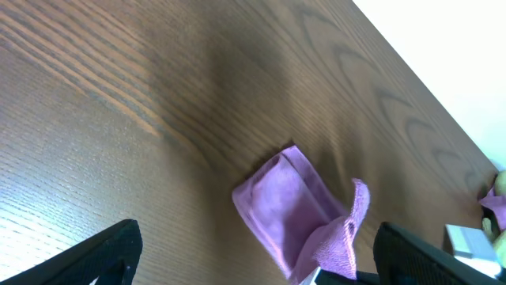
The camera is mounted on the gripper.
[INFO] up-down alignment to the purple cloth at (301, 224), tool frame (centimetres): 16.6 down
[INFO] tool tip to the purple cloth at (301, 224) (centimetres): 25.1
